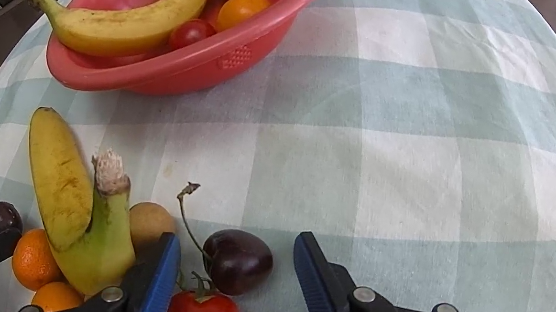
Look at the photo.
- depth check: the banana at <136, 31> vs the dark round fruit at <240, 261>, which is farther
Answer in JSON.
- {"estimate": "banana"}
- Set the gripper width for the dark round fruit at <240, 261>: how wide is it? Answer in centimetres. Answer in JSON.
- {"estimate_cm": 2.5}
